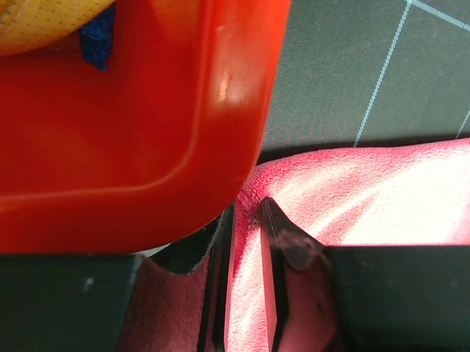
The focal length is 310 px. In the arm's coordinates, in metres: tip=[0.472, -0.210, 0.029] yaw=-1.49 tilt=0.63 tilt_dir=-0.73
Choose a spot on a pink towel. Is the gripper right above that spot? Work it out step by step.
Pink towel: at (437, 193)
Going straight down, the gripper lands at: (241, 196)
Offset right in the image ~ 0.172 m
Offset up in the image ~ -0.047 m
Image right, in the arm's axes = (cos(yaw), sin(yaw)) = (cos(-1.49), sin(-1.49)) = (0.081, -0.997)
Image up, in the arm's axes = (-sin(yaw), cos(yaw)) = (0.997, 0.081)
Move = offset right * image right + offset up * image up = 0.172 * (0.081, -0.997) + (-0.047) * (0.997, 0.081) = (-0.033, -0.175) m
Goal = tip + move = (0.472, -0.210) + (-0.033, -0.175) = (0.439, -0.385) m
Distance to move = sqrt((-0.033)**2 + (-0.175)**2) = 0.178 m
Lined up (within 0.02 m)? 0.178 >= 0.02, so no
